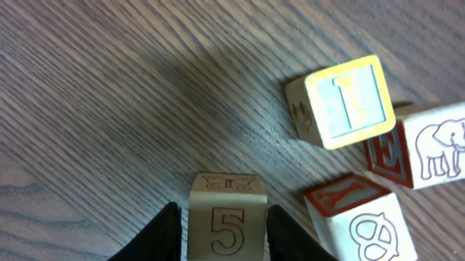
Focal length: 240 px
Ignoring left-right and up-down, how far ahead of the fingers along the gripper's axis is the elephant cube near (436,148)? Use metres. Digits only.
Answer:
0.007
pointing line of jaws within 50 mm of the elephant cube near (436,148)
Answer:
no
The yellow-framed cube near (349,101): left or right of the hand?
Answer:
right
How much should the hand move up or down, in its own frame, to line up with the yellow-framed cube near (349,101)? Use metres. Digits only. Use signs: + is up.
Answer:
0.044
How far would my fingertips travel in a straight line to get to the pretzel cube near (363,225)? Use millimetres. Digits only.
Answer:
52
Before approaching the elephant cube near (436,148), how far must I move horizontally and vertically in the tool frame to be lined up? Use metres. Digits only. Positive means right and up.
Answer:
0.079, 0.027
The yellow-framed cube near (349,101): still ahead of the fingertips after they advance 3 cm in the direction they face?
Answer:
no
